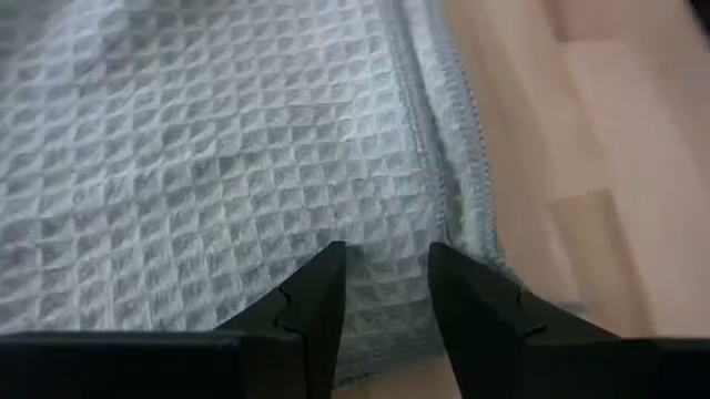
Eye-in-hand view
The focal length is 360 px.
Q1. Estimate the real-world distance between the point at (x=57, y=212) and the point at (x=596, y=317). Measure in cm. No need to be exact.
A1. about 20 cm

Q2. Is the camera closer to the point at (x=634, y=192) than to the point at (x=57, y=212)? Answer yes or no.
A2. no

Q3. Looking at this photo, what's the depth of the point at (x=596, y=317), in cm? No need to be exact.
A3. about 14 cm

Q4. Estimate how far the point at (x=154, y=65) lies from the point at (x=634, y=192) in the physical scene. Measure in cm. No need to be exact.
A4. about 21 cm

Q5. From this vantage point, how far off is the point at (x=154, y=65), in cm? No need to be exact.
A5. about 12 cm

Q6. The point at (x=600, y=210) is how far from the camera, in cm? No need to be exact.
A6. about 16 cm

